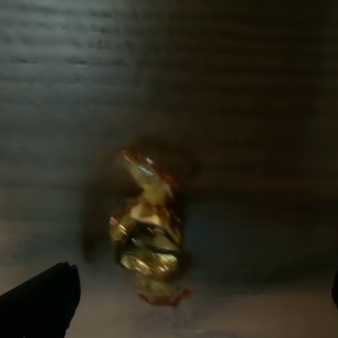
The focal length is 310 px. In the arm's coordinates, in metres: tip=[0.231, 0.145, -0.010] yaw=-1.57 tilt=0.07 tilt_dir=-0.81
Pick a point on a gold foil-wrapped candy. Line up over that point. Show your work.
Gold foil-wrapped candy: at (148, 238)
Spot straight below the gripper: (209, 254)
Error right in the picture ≈ -0.018 m
Error up in the picture ≈ 0.016 m
Picture right, in the arm's axes = (cos(yaw), sin(yaw)) = (cos(-1.57), sin(-1.57)) = (0.001, -1.000)
Picture up, in the arm's axes = (-sin(yaw), cos(yaw)) = (1.000, 0.001)
Move = error right × picture right + error up × picture up = -0.018 × (0.001, -1.000) + 0.016 × (1.000, 0.001) = (0.016, 0.018) m
Target = tip + move = (0.231, 0.145) + (0.016, 0.018) = (0.247, 0.163) m
Distance to move = √(0.016² + 0.018²) = 0.024 m
Lined up before moving (within 0.02 m)? 0.024 ≥ 0.02, so no
